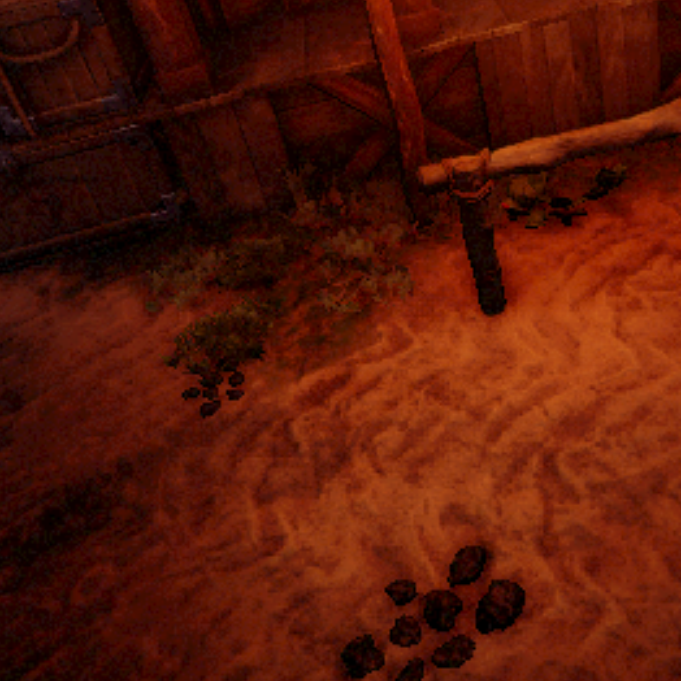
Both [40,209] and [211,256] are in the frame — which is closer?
[211,256]

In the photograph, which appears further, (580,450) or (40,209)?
(40,209)

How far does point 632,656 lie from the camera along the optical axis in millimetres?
2827

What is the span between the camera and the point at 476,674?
2.95 meters

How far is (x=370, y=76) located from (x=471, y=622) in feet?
13.6

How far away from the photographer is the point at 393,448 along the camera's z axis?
3987 mm

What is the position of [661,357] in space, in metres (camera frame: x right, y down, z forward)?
(1.60, 0.08, 3.93)

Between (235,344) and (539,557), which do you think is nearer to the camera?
(539,557)

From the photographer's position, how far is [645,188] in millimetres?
5264

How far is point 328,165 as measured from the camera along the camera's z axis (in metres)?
6.39

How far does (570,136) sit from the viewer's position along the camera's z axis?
4.12 metres

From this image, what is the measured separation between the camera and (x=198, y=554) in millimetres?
3809

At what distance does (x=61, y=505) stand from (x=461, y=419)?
2.02m

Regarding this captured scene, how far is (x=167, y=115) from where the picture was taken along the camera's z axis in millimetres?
5842

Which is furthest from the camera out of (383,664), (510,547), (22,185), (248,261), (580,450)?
(22,185)

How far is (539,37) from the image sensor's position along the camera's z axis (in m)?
5.58

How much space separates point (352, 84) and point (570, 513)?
11.9ft

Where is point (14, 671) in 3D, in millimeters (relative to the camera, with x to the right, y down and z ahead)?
(-1280, 1329, 3604)

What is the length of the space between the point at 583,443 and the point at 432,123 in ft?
10.4

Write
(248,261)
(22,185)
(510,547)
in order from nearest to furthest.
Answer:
(510,547)
(248,261)
(22,185)

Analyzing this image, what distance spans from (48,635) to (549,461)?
224 centimetres

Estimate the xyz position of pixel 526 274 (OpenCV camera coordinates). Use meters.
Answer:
(1.13, -0.40, 4.86)

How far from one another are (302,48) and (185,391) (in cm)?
288
